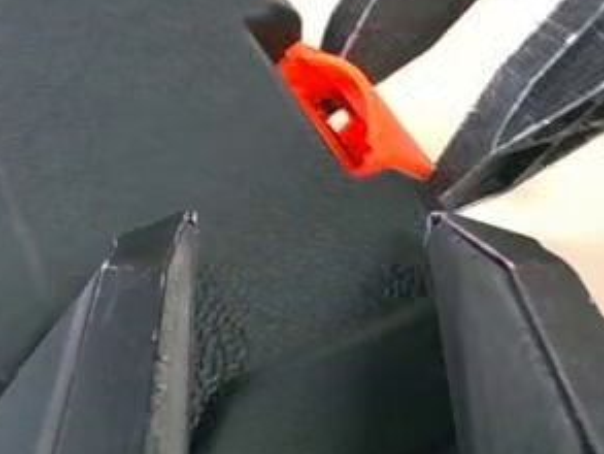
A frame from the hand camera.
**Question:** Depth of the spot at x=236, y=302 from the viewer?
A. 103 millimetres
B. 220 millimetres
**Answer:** A.

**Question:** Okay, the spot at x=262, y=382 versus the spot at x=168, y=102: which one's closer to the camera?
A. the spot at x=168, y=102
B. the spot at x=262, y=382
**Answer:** B.

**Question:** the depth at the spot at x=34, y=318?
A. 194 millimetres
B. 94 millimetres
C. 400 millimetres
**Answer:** B.

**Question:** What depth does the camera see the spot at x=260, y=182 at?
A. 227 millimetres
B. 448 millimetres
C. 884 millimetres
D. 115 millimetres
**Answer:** D.

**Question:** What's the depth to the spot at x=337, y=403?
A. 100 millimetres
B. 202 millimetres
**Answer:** A.

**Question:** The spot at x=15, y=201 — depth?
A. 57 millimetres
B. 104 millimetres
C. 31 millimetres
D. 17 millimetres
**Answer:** B.

